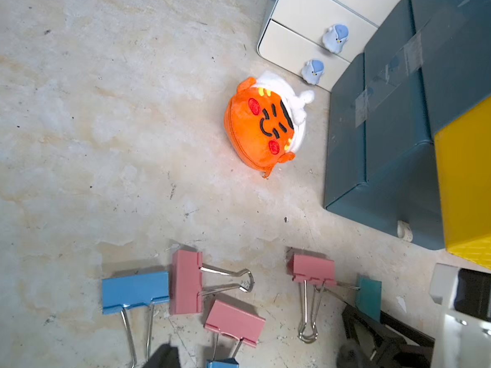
Query: Rotate the picture 90 degrees anticlockwise: which edge, bottom or top, is the blue binder clip @ (128, 292) now closer to?
Result: bottom
Query: Which way should a wrist camera swing, left or right, to re-center its view from the blue binder clip @ (128, 292) to the pink clip @ (230, 322)?
Result: right
